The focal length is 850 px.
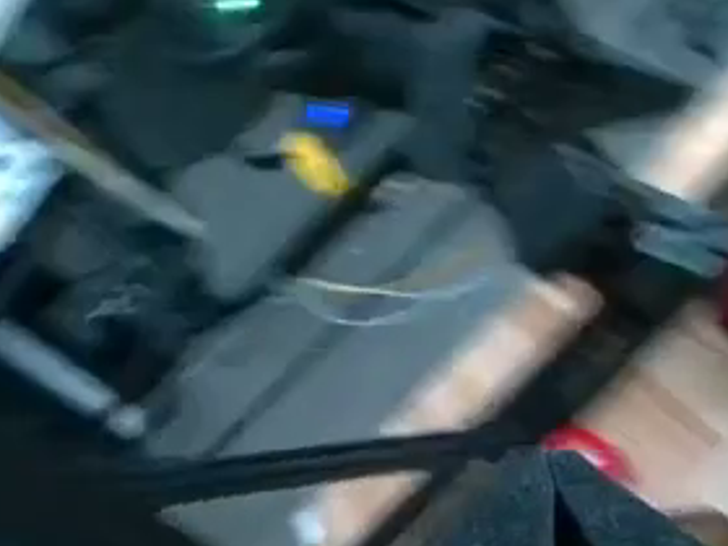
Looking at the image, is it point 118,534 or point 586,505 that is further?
point 118,534

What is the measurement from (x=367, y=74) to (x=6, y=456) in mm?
334

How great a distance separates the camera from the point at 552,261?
1.814ft

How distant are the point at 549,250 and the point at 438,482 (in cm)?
21.8

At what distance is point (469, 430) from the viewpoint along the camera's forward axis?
607 millimetres

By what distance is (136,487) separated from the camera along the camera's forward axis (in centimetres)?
54.7

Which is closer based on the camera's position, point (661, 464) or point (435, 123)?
point (435, 123)

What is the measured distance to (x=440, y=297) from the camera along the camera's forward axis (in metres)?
2.451

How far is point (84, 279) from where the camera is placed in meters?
3.237

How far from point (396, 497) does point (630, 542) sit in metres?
0.631

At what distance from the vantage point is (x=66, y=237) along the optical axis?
10.486ft

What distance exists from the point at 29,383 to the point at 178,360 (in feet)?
1.771

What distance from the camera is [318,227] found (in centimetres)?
92.6

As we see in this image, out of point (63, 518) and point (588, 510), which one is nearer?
point (588, 510)

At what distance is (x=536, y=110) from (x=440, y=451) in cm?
30.2

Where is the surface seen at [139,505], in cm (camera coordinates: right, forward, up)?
(-14.3, 55.2, -15.1)

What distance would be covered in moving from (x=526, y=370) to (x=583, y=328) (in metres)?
0.061

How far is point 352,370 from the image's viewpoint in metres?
2.534

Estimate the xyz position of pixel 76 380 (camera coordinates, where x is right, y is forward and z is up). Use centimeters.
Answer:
(-102.8, 316.6, -39.7)

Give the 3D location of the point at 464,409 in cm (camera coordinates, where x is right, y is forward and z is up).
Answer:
(8.8, 71.7, -11.8)

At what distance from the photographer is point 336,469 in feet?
1.861

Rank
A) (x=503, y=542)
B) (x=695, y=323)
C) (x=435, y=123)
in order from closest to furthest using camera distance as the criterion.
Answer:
1. (x=503, y=542)
2. (x=435, y=123)
3. (x=695, y=323)

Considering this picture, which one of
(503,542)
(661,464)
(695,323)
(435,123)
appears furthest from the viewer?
(695,323)
